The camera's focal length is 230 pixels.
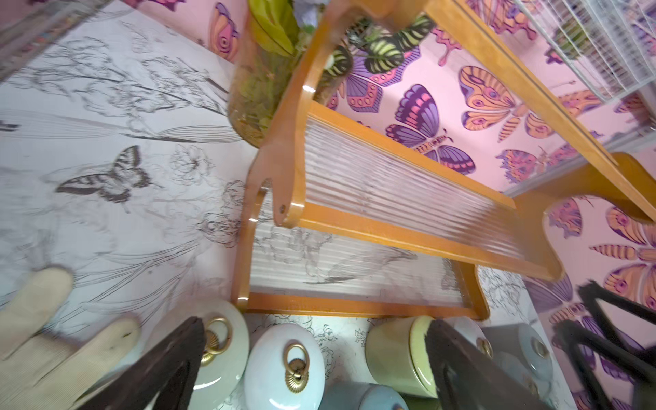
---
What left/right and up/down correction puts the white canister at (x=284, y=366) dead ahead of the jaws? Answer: left by 2.7cm, then down by 10.8cm
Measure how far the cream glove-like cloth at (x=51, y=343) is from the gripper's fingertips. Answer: around 23.7cm
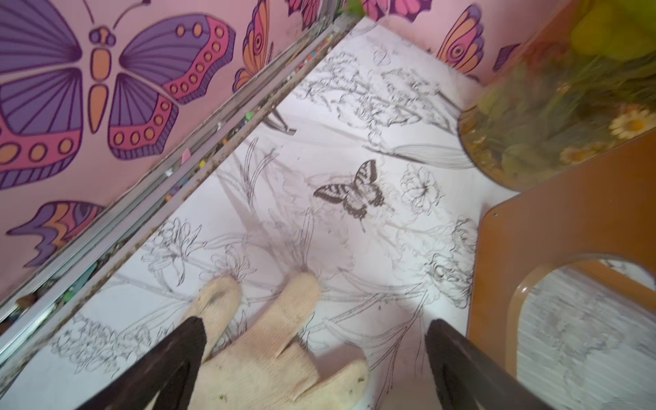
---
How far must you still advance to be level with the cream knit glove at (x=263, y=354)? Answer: around 4.3cm
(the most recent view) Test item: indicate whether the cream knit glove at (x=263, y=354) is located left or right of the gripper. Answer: left
